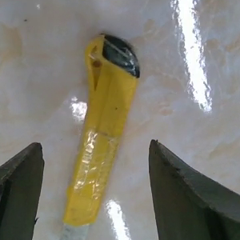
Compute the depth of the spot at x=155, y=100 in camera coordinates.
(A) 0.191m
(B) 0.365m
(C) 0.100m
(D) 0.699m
(A) 0.191m
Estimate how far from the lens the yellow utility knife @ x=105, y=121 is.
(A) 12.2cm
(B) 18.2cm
(B) 18.2cm
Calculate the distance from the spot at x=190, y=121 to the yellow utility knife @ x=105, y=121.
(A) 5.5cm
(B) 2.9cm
(A) 5.5cm
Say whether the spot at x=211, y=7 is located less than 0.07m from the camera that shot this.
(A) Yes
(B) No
(B) No
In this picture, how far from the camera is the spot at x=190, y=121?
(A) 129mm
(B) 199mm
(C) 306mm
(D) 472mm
(B) 199mm
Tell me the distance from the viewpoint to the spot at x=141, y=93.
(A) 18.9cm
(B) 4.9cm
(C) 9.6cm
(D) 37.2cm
(A) 18.9cm
